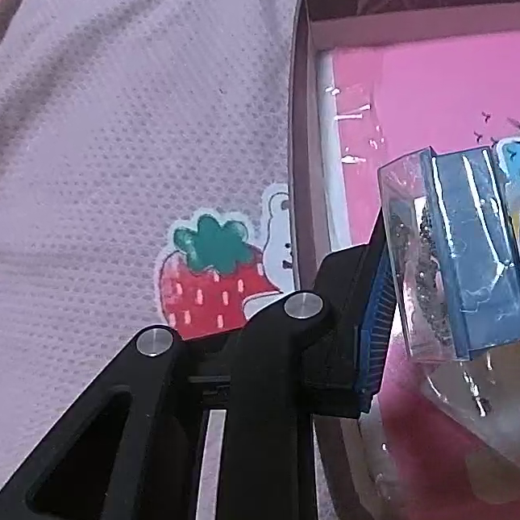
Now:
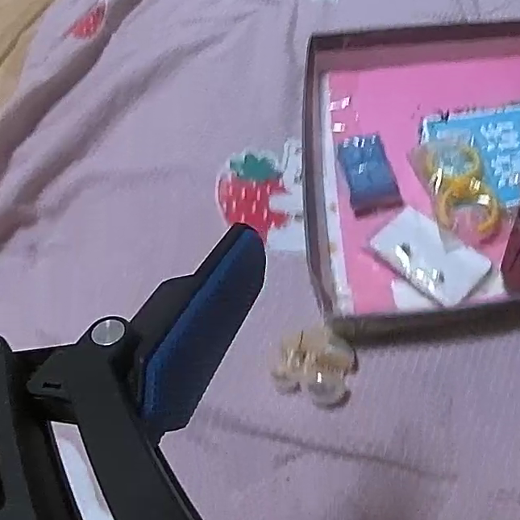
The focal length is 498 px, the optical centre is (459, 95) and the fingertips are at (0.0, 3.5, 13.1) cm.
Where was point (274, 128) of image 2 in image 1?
[244, 165]
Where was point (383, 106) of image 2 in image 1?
[425, 115]
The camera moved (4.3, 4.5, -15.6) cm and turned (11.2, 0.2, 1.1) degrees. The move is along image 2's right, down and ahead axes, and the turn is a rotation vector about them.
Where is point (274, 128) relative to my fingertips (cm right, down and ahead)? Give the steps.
In image 1: (244, 165)
Lens distortion: significant, but it mostly cancels in the depth
Without the rotation = (244, 165) rotated by (-11.2, -0.2, -1.1) degrees = (234, 273)
Shift in y = 273 - 128 = 145 px
Pixels from centre = 273 - 95 = 178 px
Depth = (focal length * move down - pixels from centre * move ahead) / shift = (498 * 4.5 - 178 * (-15.6)) / 145 = (2241 - (-2776.8)) / 145 = 5017.8 / 145 = 34.6 cm
Right of the camera ~ -13.6 cm
Down from the camera ~ 2.4 cm
From the fingertips = (right, down, depth) - fingertips = (-13.6, 2.4, 34.6) - (0.0, 3.5, 13.1) = (-13.6, -1.1, 21.5) cm
Between the fingers? no
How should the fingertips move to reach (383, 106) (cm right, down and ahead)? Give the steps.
In image 1: (425, 115)
Lens distortion: small
Without the rotation = (425, 115) rotated by (-11.2, -0.2, -1.1) degrees = (424, 215)
Shift in y = 215 - 106 = 109 px
Pixels from centre = 215 - 95 = 120 px
Depth = (focal length * move down - pixels from centre * move ahead) / shift = (498 * 4.5 - 120 * (-15.6)) / 109 = (2241 - (-1872)) / 109 = 4113 / 109 = 37.7 cm
Right of the camera ~ -5.9 cm
Down from the camera ~ 0.9 cm
From the fingertips = (right, down, depth) - fingertips = (-5.9, 0.9, 37.7) - (0.0, 3.5, 13.1) = (-5.9, -2.6, 24.6) cm
Between the fingers? no
